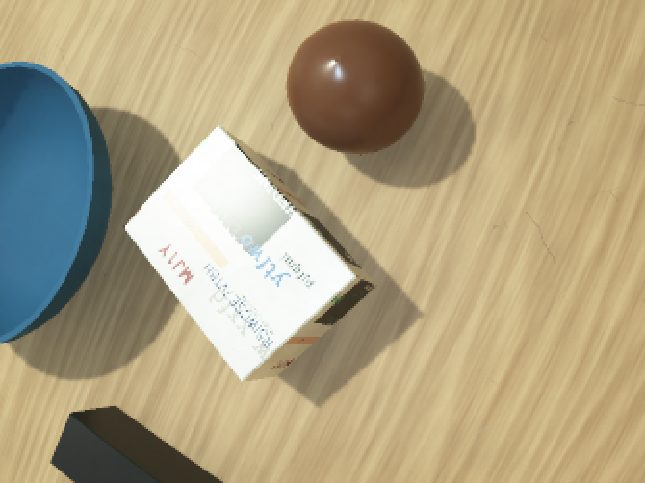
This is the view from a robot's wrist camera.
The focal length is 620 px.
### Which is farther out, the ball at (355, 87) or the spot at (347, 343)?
The spot at (347, 343) is the farther one.

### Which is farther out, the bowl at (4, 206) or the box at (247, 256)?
The bowl is the farther one.

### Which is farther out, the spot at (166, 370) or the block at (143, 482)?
The spot at (166, 370) is the farther one.

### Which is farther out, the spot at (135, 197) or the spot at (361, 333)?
The spot at (135, 197) is the farther one.

